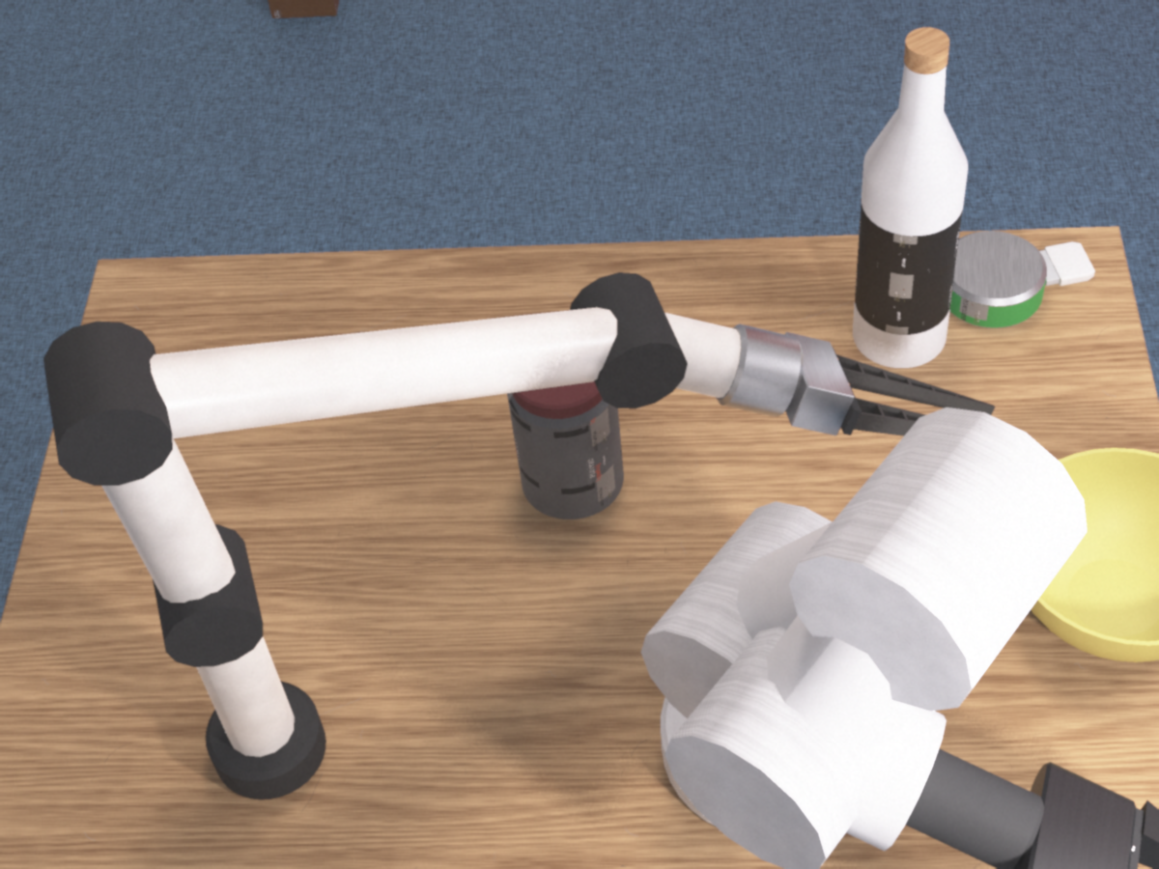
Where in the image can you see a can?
(997,280)

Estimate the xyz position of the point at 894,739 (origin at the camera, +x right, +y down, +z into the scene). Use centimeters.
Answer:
(17.5, 16.9, 100.3)

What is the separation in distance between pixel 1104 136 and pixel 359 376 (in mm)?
1761

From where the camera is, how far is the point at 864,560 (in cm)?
89.7

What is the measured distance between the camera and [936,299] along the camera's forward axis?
4.604 ft

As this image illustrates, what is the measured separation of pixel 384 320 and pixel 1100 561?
0.616 meters

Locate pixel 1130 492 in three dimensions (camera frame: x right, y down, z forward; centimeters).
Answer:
(40.2, 4.3, 132.0)

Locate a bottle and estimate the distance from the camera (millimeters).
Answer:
(910, 217), 1327 millimeters

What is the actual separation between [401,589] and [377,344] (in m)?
0.350

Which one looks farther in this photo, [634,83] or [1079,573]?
[634,83]

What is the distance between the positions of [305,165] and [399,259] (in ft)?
3.562

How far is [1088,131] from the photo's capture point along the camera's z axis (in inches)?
99.80

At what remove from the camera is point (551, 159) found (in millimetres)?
2579

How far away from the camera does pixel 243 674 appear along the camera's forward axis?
1.160 metres

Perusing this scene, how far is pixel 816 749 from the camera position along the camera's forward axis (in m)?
0.983

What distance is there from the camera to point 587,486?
135.1 centimetres

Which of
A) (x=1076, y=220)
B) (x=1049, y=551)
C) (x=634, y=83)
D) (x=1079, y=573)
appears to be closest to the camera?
(x=1049, y=551)

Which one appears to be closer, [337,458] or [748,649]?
[748,649]

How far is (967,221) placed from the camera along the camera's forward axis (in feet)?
8.012
